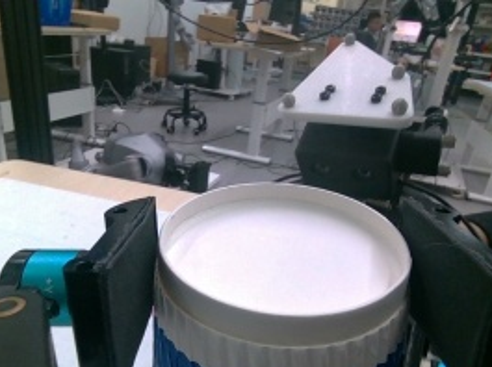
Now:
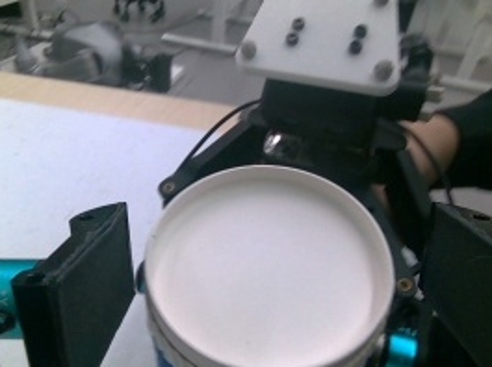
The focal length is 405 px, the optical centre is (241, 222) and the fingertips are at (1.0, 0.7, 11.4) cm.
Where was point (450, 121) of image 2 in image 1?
[478, 227]
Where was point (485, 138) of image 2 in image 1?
out of view
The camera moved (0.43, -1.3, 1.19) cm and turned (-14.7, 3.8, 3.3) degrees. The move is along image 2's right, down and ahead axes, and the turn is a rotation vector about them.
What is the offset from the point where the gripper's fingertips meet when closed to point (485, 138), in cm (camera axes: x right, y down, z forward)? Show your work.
Same point in image 1: out of view, so can't triangulate
Estimated depth ≈ 27.1 cm
Right of the camera ≈ 16.5 cm
Down from the camera ≈ -5.7 cm
From the fingertips = (right, down, depth) - fingertips = (16.5, -5.7, 27.1) - (1.0, 0.7, 11.4) = (15.5, -6.4, 15.7) cm
Between the fingers? no
